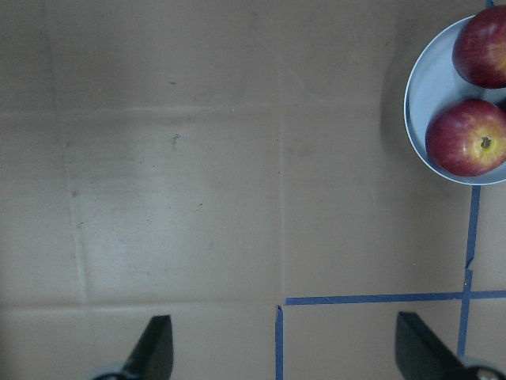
**Question:** Swiping the apple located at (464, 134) away from the gripper: left or right, from the camera's view?
**Answer:** Right.

**Question:** Suppose a robot drags the apple a little to the right. Relative to the image, is that away from the centre or toward the centre?
**Answer:** Away from the centre.

